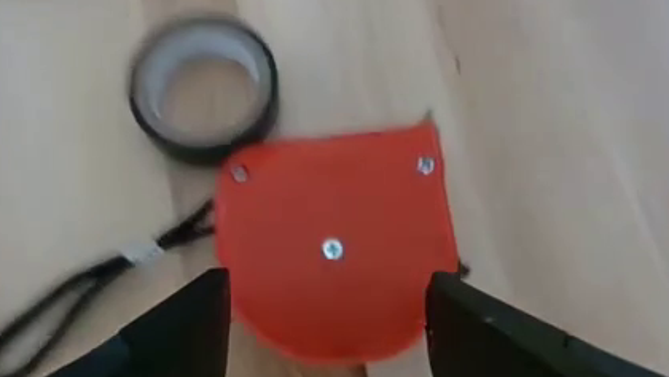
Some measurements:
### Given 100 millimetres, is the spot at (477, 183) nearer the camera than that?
no

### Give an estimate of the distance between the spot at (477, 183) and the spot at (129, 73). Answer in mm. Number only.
111

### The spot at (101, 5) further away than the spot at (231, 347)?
yes

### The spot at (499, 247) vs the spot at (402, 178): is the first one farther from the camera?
yes

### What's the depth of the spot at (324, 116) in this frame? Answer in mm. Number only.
162

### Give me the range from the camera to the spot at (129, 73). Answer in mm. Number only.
157

